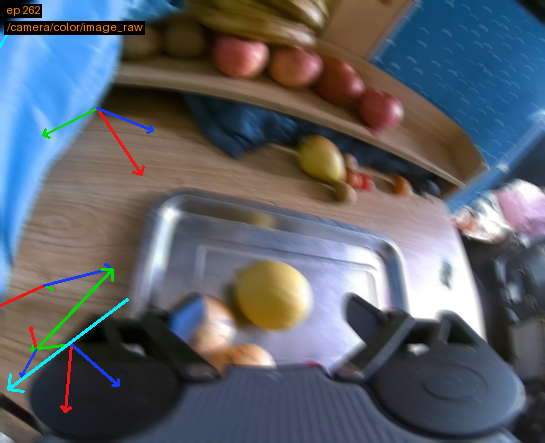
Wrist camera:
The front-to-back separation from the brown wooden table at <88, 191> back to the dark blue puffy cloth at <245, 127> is 8.0 cm.
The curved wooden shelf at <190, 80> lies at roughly 23.8 cm from the camera.
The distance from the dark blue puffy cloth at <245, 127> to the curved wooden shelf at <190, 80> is 9.0 cm.
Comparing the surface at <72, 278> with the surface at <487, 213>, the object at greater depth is the surface at <487, 213>.
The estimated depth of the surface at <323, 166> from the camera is 30.1 cm.
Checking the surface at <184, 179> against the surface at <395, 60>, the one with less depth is the surface at <184, 179>.
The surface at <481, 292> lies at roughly 143.1 cm from the camera.
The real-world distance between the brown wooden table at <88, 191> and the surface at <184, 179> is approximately 10.7 cm.
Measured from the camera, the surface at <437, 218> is 42.7 cm away.
